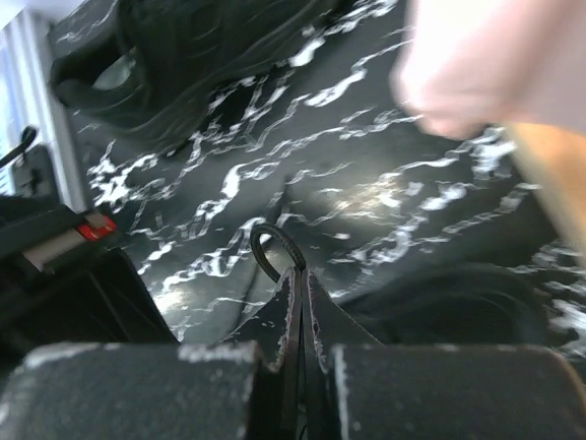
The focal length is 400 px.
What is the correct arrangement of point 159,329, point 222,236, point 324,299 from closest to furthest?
point 324,299
point 159,329
point 222,236

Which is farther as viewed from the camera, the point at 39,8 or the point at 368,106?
the point at 39,8

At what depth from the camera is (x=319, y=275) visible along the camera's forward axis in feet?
1.088

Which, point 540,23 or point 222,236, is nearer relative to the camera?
point 540,23

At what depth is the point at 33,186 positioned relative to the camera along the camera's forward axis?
19.73 inches

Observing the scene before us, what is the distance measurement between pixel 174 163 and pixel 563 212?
1.132 feet

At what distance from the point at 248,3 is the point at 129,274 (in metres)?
0.233

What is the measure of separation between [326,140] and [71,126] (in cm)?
34.3

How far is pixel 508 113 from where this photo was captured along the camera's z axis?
0.134 metres

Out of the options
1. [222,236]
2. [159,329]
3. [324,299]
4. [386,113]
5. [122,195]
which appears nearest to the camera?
[324,299]

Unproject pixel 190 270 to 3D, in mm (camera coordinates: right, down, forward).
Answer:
(-100, 50, 392)

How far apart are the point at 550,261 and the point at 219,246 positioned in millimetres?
270

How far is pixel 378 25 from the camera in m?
0.330

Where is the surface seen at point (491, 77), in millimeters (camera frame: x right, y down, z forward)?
(62, -45, 122)

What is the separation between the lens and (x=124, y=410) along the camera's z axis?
3.1 centimetres

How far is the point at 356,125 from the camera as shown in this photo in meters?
0.330

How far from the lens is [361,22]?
337mm

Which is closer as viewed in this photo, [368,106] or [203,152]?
[368,106]

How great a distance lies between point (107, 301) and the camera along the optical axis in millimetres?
175

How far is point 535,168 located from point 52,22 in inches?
24.44

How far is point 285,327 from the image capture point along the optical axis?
0.088 m

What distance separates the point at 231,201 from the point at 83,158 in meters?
0.224

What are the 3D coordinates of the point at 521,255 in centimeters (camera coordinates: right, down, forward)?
(15.7, 2.4, 26.7)
